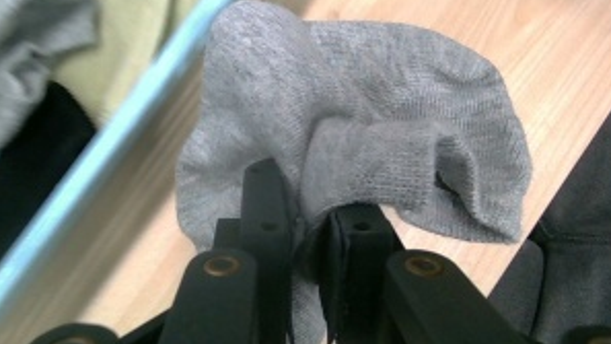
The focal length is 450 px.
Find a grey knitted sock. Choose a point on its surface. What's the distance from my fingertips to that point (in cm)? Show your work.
Where the fingertips would meet: at (293, 196), depth ≈ 11.4 cm
Grey knitted sock: at (363, 99), depth ≈ 11.0 cm
Forward = object depth − fingertip depth = 11.0 − 11.4 = -0.4 cm
Right of the fingertips ≈ 1.7 cm
Down from the fingertips ≈ -2.4 cm
Total distance = √(forward² + right² + down²) = √((-0.4)² + 1.7² + (-2.4)²) = 3.0 cm
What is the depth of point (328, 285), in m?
0.088
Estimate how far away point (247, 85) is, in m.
0.097
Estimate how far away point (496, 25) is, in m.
0.232
